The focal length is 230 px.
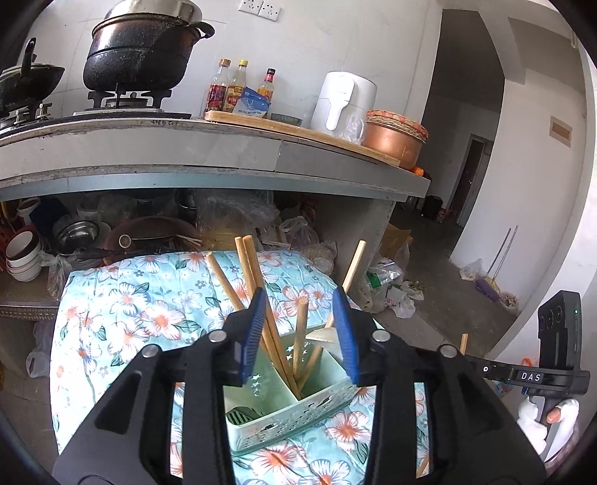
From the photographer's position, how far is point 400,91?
3.798 ft

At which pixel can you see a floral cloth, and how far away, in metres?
[149,305], 0.290 metres

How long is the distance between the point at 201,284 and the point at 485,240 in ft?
9.06

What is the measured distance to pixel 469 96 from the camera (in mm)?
3125

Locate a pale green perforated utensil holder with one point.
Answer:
(317, 406)

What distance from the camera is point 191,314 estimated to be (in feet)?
1.04

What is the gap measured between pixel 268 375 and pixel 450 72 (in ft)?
18.48

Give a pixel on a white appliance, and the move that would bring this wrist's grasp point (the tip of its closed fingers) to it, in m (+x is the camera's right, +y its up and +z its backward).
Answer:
[343,100], offset (0.158, 0.525, -0.577)

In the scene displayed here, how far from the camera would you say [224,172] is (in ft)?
1.12

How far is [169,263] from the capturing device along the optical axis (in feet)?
1.22

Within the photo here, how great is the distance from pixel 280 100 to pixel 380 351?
100.8cm

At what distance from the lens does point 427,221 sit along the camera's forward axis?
3749 millimetres

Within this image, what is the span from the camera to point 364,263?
0.83 m

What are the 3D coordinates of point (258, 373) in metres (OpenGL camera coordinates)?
(-0.042, -0.138, -0.200)

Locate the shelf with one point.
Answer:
(20, 294)

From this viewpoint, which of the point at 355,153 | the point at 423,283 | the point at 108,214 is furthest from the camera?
the point at 423,283

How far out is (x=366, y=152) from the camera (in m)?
0.46

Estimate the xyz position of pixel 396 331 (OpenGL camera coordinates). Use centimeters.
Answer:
(53.2, -51.9, -111.0)

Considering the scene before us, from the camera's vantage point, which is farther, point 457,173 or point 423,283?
point 457,173

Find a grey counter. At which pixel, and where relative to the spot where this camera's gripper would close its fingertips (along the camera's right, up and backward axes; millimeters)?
[223, 153], offset (-118, 165, -195)

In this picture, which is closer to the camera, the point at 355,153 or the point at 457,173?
the point at 355,153

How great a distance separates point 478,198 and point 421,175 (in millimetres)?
2109

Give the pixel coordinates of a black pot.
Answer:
[137,56]
